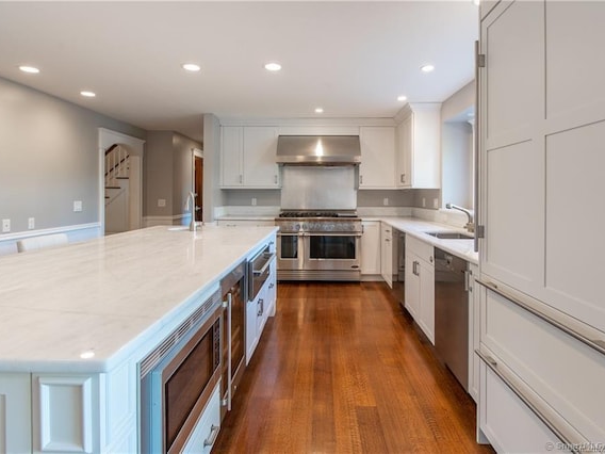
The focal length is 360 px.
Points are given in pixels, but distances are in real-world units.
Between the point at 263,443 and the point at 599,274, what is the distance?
1.55 meters

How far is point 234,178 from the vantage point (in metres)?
5.26

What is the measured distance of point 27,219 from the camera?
3.91 m

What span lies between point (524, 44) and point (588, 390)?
1.15 m

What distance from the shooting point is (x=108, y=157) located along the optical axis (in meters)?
7.27

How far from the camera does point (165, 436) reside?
979 mm

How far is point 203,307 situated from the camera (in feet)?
4.27

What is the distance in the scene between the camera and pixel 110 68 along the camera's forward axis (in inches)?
129

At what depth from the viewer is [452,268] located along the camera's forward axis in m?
2.13

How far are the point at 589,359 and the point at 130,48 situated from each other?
3.32 meters

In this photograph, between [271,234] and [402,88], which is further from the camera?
[402,88]

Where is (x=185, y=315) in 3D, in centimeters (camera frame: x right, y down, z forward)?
(-36, 28, 112)

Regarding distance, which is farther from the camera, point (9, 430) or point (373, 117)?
point (373, 117)

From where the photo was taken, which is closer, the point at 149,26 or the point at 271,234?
the point at 149,26

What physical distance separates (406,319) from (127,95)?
12.8ft

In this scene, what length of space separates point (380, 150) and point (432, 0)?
311 centimetres

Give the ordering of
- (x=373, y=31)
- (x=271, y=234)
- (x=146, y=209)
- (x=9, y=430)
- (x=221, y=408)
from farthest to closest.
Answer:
(x=146, y=209) → (x=271, y=234) → (x=373, y=31) → (x=221, y=408) → (x=9, y=430)

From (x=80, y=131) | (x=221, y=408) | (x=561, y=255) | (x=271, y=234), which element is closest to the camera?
(x=561, y=255)

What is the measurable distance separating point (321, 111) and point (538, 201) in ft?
12.6

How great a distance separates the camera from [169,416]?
101 centimetres

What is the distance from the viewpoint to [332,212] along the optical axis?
5.45 metres

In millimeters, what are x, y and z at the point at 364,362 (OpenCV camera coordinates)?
(450, 975, 2539)

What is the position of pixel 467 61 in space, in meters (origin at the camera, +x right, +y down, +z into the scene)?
(1.39, -1.40, 2.94)
